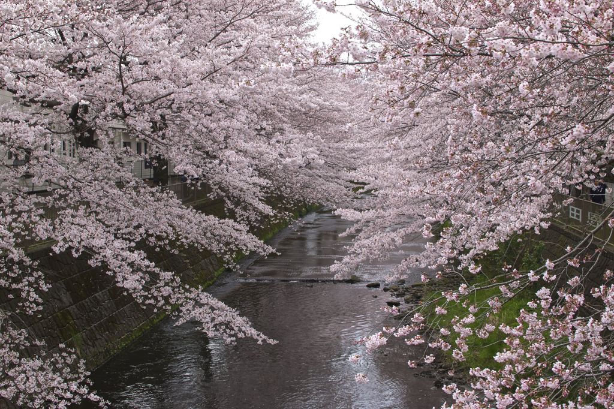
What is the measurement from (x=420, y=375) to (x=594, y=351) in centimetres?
775

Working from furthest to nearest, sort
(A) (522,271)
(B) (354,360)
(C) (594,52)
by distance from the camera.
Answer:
(A) (522,271)
(B) (354,360)
(C) (594,52)

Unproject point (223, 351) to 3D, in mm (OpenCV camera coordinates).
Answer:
(-1875, 3310, 13484)

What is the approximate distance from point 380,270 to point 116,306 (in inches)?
426

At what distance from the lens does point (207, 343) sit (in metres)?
13.9

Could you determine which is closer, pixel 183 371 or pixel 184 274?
pixel 183 371

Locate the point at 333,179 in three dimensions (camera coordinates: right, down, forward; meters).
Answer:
(1.14, -1.11, 26.09)

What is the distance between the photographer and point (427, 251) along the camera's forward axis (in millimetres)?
13992

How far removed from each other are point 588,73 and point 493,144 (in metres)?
1.28

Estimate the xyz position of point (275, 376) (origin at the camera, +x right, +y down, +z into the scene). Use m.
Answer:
(-0.63, 3.47, 12.02)

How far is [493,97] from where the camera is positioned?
19.1 feet

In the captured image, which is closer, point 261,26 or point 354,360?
point 354,360

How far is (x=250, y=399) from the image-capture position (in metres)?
10.9

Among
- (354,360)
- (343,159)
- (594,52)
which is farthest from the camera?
(343,159)

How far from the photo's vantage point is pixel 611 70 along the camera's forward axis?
406cm

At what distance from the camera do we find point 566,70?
15.1ft

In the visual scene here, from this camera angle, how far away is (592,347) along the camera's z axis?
4.77m

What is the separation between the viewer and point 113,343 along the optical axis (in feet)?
43.0

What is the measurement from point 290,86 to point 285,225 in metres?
19.1

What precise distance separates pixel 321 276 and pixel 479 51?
662 inches

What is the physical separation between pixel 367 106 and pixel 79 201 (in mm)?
10392

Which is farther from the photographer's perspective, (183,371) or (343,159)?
(343,159)

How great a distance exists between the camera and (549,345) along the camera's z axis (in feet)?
16.6
